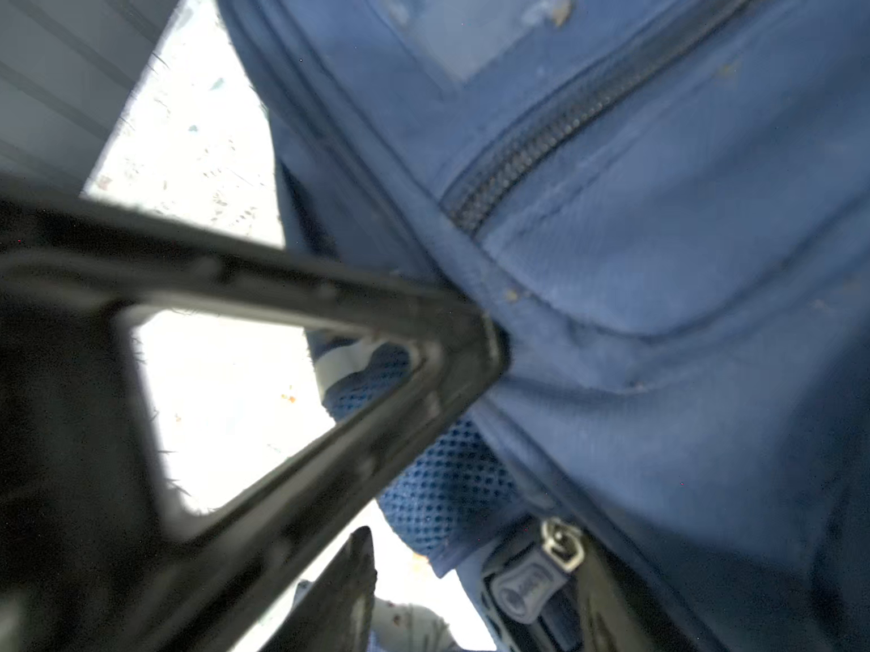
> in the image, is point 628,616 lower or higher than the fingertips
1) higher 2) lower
2) lower
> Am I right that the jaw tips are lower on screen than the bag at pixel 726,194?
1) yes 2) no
1) yes
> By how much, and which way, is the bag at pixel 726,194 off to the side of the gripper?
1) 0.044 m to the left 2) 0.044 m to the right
2) 0.044 m to the right
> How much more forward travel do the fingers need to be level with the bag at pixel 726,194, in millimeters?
7 mm.
